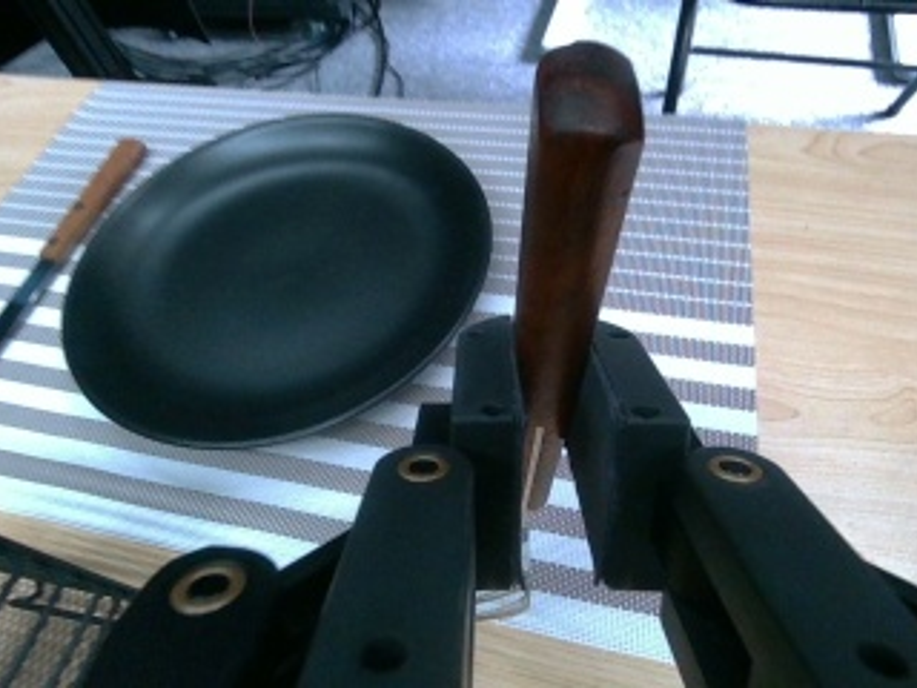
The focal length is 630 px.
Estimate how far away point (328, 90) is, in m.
1.492
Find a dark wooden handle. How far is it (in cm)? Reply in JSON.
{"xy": [124, 159], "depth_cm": 39.5}
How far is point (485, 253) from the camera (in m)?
0.293
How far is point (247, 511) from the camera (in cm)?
26.3
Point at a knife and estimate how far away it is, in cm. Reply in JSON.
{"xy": [98, 193], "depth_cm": 37.8}
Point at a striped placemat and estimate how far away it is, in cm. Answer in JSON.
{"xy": [32, 457], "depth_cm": 28.9}
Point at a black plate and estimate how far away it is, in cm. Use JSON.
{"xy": [276, 279], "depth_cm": 32.3}
